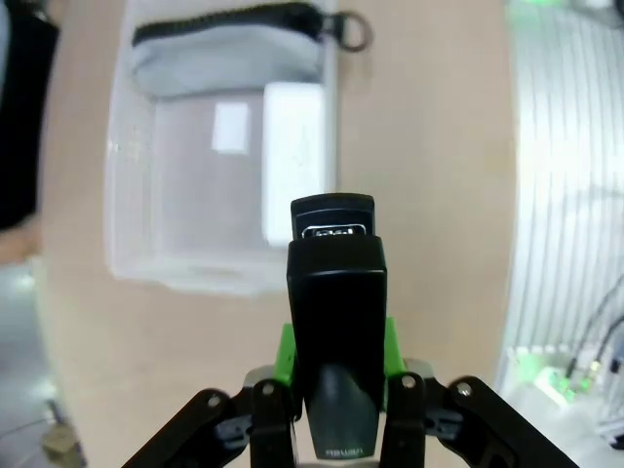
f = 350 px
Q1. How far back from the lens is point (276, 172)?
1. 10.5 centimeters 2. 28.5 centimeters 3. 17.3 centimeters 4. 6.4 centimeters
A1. 2. 28.5 centimeters

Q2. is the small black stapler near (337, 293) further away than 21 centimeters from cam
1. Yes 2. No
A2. 2. No

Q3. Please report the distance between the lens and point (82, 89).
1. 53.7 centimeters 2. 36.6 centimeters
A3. 2. 36.6 centimeters

